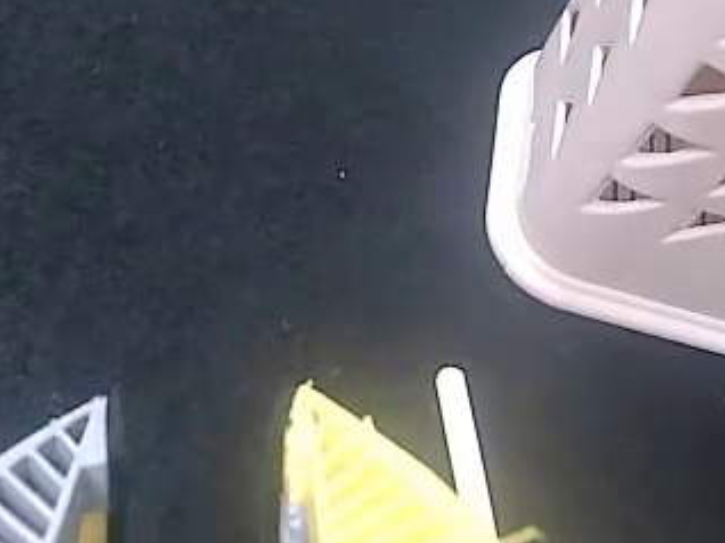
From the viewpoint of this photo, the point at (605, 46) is 19.9 cm away.
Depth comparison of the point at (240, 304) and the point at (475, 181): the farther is the point at (475, 181).
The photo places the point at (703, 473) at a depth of 20.9 cm.
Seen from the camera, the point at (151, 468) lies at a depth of 18.0 cm.
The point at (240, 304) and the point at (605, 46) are 8.3 cm apart.
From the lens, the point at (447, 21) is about 25.7 cm away.
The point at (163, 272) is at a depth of 20.1 cm.
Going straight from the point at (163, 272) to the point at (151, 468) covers 4.1 cm.
